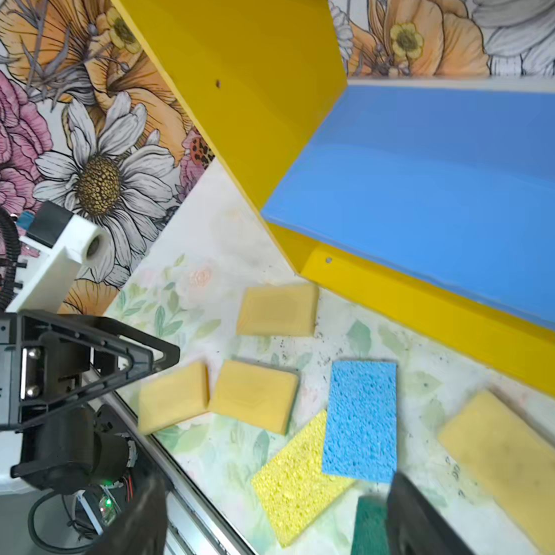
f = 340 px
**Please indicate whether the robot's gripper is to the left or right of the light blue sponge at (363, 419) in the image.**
left

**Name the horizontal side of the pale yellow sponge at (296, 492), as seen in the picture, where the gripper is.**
left

